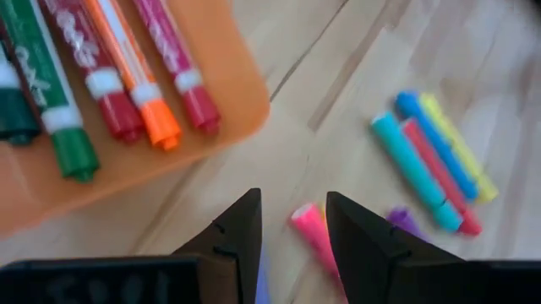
To grasp the pink marker seen at (314,236), the jaws have to slide right.
The forward distance from the fingertips along the gripper's pointing direction to the pink marker seen at (314,236) is 0.06 metres.
